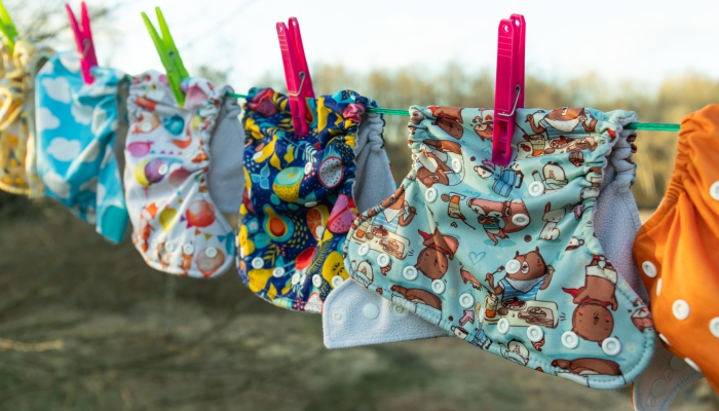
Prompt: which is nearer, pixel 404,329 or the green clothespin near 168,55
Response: Pixel 404,329, by the look of it.

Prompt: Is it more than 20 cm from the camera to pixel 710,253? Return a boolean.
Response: true

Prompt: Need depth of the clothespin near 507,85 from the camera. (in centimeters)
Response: Close to 43.1 cm.

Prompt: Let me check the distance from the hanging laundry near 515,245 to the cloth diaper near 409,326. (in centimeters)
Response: The distance is about 8.5 cm.

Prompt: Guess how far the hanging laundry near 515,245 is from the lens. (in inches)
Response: Roughly 17.6 in.

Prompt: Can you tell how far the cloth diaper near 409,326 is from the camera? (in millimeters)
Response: Its depth is about 484 mm.

